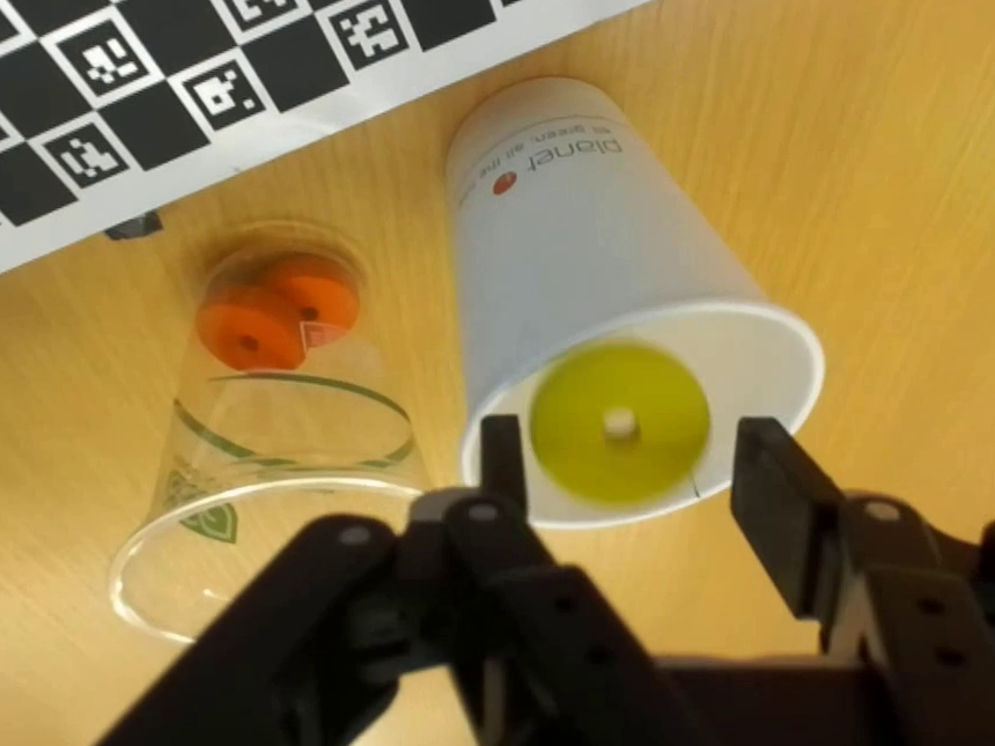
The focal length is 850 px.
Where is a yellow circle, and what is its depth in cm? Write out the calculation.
Position in the image: (573, 445)
Opposite edges: (537, 390), (702, 456)
Size in the image = sqrt((702 - 537)^2 + (456 - 390)^2) = 178 px
Actual size: about 3.9 cm
Distance from the camera = focal length * actual size / size in the image = 850 * 3.9 / 178 = 18.6 cm
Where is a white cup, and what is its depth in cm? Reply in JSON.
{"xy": [573, 233], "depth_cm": 19.2}
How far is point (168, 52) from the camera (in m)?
0.200
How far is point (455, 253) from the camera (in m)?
0.230
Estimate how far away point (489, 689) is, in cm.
10.4
